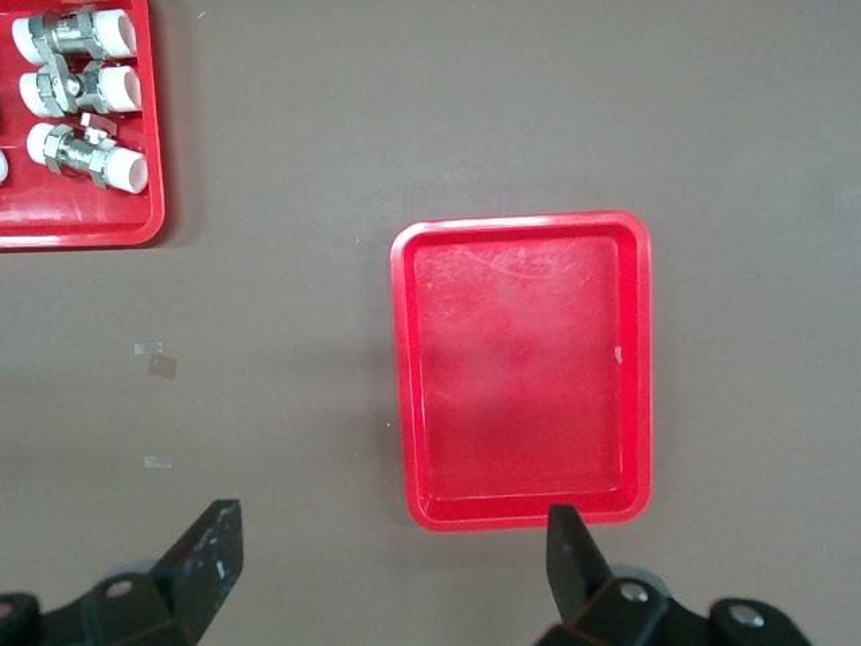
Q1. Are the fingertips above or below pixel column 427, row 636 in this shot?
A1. above

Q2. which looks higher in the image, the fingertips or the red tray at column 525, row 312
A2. the red tray at column 525, row 312

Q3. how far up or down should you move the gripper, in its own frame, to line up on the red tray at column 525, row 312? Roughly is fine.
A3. up: 26 millimeters

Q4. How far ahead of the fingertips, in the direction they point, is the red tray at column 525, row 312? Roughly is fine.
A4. approximately 403 millimeters

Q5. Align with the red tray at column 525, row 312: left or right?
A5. right

